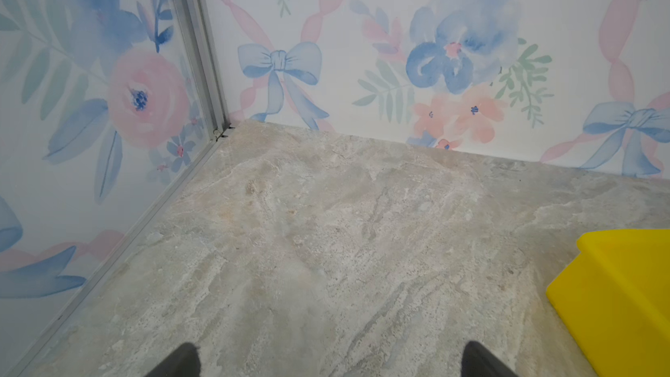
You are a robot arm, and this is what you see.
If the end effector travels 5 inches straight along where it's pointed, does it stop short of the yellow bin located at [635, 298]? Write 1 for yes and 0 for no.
0
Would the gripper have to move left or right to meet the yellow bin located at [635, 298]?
right
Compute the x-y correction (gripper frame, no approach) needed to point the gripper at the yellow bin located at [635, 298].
8.7 inches right / 2.3 inches down
